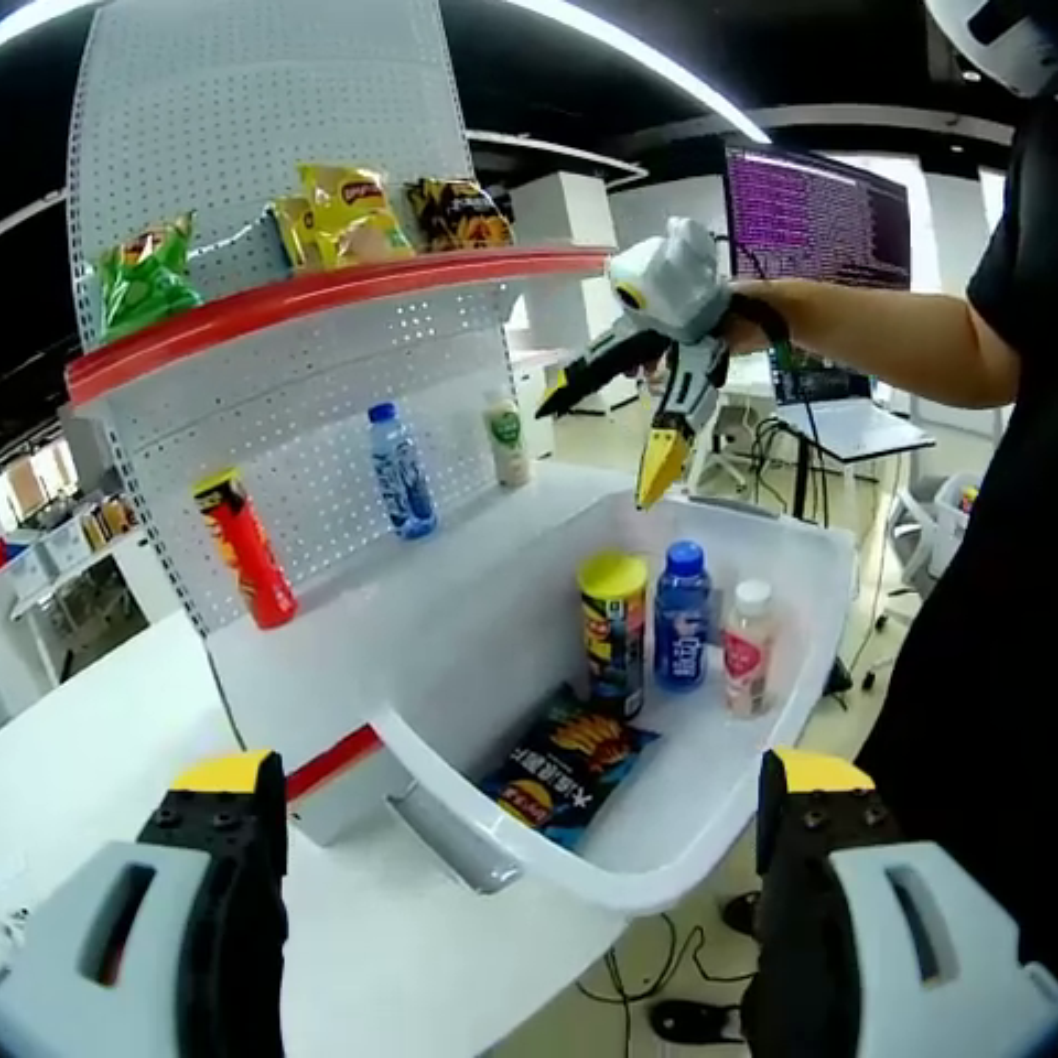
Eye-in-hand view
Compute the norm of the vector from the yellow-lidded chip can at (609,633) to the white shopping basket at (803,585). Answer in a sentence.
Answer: Measured point to point, the yellow-lidded chip can at (609,633) and the white shopping basket are 21.7 cm apart.
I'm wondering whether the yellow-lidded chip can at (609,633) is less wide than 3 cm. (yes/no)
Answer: No.
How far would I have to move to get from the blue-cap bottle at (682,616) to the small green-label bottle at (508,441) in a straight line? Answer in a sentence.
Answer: The segment joining the blue-cap bottle at (682,616) and the small green-label bottle at (508,441) has a length of 43.8 cm.
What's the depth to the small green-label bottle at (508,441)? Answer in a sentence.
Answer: The scene depth at the small green-label bottle at (508,441) is 78.1 cm.
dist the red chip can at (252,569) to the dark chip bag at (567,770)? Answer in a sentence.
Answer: The direct distance between the red chip can at (252,569) and the dark chip bag works out to 43.5 cm.
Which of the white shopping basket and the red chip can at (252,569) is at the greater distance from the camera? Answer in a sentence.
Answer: Depth comparison of the white shopping basket and the red chip can at (252,569): the farther is the red chip can.
